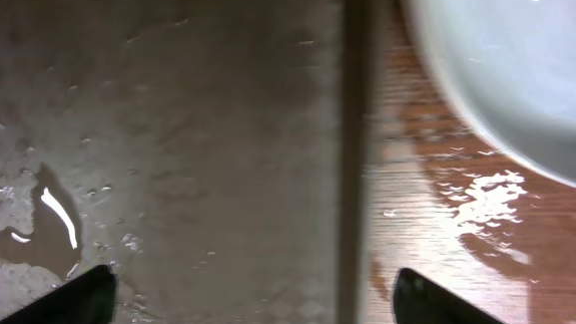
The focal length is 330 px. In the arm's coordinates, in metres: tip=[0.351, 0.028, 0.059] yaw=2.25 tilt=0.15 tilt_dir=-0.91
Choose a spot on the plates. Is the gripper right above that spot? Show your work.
Plates: pixel (501, 54)
Spot straight below the gripper: (273, 181)
Offset right in the image ≈ 0.079 m
Offset up in the image ≈ 0.060 m
Image right, in the arm's axes = (cos(yaw), sin(yaw)) = (cos(2.25), sin(2.25)) = (-0.628, 0.778)
Image up, in the arm's axes = (-sin(yaw), cos(yaw)) = (-0.778, -0.628)
Move = offset right × image right + offset up × image up = 0.079 × (-0.628, 0.778) + 0.060 × (-0.778, -0.628) = (-0.096, 0.024) m
Target = tip + move = (0.351, 0.028) + (-0.096, 0.024) = (0.255, 0.052) m
Length of the move = √((-0.096)² + 0.024²) = 0.099 m
Lined up (within 0.02 m)? 0.099 ≥ 0.02, so no
